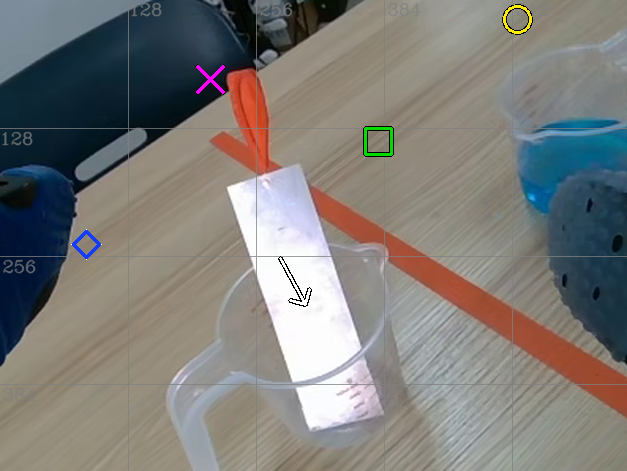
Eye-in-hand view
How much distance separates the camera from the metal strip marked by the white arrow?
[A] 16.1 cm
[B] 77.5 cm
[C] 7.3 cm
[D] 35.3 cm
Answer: D
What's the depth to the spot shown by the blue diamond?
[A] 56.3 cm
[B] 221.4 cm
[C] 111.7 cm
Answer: A
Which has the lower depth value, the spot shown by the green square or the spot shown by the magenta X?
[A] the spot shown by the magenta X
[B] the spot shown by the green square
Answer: B
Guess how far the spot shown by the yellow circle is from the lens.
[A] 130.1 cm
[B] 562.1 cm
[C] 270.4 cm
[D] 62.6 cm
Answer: D
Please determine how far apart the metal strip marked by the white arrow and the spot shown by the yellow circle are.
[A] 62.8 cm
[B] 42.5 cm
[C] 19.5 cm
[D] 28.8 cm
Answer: B
